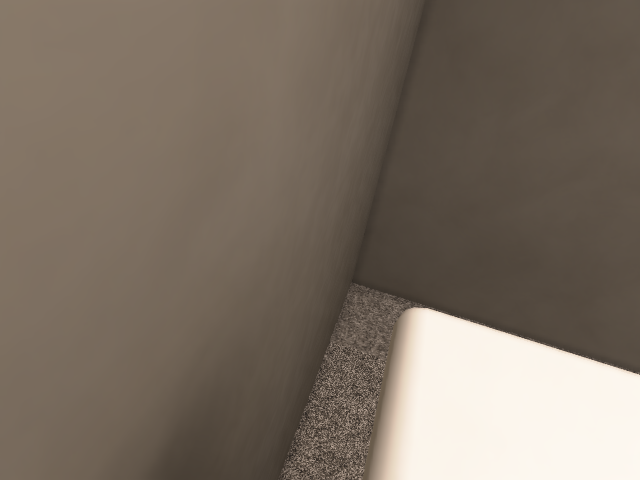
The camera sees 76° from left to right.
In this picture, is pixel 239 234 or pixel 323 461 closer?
pixel 239 234

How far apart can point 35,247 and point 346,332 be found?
1730 millimetres

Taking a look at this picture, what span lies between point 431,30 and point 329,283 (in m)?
0.988

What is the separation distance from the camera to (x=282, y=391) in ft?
2.543

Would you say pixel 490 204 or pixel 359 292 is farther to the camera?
pixel 359 292

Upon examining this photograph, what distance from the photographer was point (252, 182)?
0.297 meters

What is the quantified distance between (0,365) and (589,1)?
166.0cm

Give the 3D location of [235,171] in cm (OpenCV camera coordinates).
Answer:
(-5.4, -4.3, 26.2)

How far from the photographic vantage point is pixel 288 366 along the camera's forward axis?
2.478 feet

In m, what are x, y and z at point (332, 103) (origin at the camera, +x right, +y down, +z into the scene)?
(0.014, -0.157, 0.475)

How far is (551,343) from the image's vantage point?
193.5 centimetres

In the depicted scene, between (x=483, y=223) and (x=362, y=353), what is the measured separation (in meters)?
0.741

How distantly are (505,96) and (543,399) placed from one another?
151.4 centimetres

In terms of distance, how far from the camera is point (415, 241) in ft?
6.116

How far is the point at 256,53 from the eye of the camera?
0.241 m

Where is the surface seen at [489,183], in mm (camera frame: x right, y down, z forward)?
(672, -224, 1638)

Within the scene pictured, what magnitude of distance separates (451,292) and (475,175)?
0.591m

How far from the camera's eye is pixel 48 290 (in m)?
0.139

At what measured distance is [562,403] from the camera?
0.183 m

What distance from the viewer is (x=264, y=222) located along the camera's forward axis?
1.160ft

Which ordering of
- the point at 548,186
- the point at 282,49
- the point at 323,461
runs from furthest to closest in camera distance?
the point at 548,186, the point at 323,461, the point at 282,49

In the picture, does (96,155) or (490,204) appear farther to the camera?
(490,204)

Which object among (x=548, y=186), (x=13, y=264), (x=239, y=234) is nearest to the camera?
(x=13, y=264)
